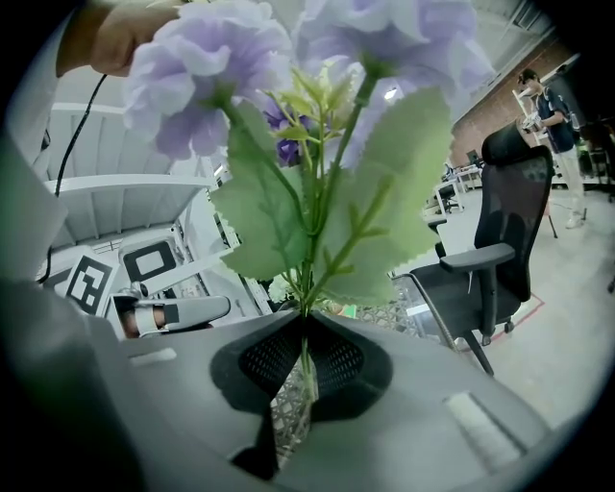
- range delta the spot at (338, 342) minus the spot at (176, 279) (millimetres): -352
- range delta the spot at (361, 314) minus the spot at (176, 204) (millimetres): -262
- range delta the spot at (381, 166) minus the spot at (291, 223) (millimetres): -29
